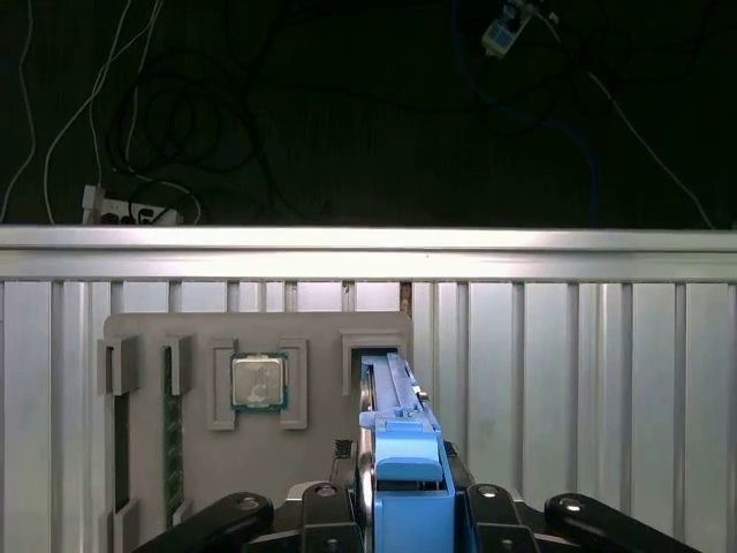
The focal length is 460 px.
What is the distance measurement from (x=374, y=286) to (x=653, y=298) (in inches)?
7.96

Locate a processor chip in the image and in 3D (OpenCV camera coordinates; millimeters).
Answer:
(256, 381), at (-73, 64, 294)

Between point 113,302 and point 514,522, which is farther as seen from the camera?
point 113,302

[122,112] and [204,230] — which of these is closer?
[204,230]

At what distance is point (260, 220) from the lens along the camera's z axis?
1.133 meters

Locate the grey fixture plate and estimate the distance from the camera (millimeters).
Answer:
(310, 334), 307 millimeters

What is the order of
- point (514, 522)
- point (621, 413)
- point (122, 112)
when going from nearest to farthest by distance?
1. point (514, 522)
2. point (621, 413)
3. point (122, 112)

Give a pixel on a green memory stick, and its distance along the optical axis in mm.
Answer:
[172,425], 290 mm

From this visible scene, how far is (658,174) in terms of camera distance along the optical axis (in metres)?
1.176

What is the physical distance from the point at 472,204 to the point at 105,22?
1.032 m

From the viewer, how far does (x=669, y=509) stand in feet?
1.071

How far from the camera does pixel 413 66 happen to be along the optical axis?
3.745 feet

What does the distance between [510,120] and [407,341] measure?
40.00 inches

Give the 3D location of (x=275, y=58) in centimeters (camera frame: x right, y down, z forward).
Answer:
(-23.2, -56.1, 113.1)

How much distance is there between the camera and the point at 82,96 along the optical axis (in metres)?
1.132

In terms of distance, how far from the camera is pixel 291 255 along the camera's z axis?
317 millimetres

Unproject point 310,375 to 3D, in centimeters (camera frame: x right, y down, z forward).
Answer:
(-3.9, 6.2, 30.6)

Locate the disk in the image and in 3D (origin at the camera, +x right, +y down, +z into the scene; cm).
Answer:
(401,442), at (0.9, 4.5, 12.7)

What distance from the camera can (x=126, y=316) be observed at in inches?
11.92

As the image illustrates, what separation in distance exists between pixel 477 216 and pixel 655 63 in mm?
618

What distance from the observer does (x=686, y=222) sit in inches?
46.51
